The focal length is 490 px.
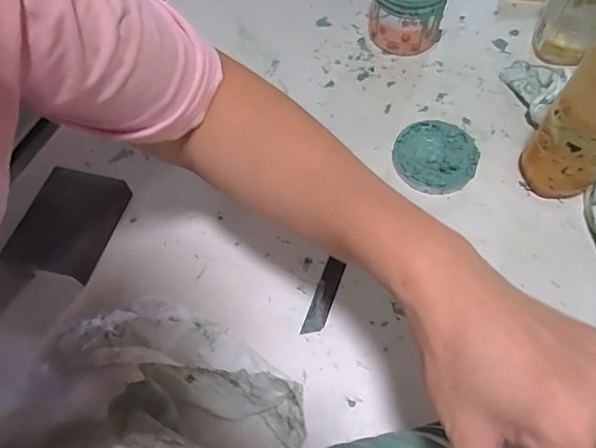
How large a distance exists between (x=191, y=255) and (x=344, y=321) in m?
0.152

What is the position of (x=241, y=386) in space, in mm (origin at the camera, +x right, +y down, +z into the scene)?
(-41, 117, 358)

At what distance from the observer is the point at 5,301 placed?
44.3 centimetres

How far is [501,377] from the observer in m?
0.194

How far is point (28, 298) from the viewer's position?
443mm

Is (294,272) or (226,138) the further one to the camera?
(294,272)

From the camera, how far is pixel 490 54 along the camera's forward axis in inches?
22.62

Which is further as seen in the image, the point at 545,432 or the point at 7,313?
the point at 7,313

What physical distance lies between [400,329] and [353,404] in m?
0.073

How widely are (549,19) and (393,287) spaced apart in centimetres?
46.9

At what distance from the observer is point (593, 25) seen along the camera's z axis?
52.1 centimetres

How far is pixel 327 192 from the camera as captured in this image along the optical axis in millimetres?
269

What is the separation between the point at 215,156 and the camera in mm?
316

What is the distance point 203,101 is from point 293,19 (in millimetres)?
362

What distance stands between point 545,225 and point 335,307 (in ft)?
0.712

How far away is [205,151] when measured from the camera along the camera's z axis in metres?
0.320

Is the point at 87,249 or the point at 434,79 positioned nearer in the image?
the point at 87,249

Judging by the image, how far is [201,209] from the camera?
478mm

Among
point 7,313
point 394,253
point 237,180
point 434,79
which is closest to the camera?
point 394,253

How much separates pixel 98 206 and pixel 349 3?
1.288 feet

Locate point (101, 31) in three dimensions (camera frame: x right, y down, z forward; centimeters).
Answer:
(-9.4, -9.2, 24.3)

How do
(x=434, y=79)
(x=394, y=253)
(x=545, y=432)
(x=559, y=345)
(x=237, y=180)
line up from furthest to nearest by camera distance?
(x=434, y=79) → (x=237, y=180) → (x=394, y=253) → (x=559, y=345) → (x=545, y=432)

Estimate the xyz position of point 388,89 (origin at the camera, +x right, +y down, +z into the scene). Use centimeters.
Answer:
(10.2, -15.2, 54.5)
